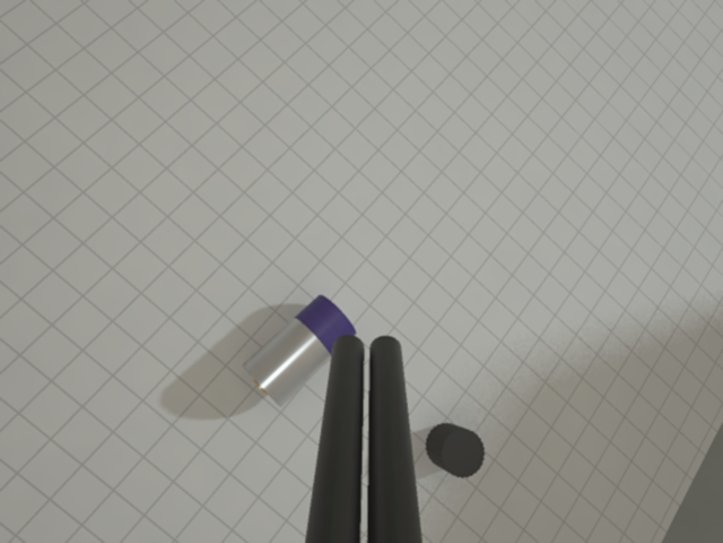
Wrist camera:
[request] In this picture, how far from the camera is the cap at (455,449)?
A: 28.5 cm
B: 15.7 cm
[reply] A
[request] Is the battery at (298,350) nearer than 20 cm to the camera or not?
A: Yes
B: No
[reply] B
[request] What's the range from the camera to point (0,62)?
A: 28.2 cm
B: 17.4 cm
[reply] A
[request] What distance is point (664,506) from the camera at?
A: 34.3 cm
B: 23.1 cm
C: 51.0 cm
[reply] A
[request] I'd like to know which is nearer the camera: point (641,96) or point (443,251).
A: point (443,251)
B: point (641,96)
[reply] A
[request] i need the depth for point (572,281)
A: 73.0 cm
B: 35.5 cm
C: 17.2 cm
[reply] B
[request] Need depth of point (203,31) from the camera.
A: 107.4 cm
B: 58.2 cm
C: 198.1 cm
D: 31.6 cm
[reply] D
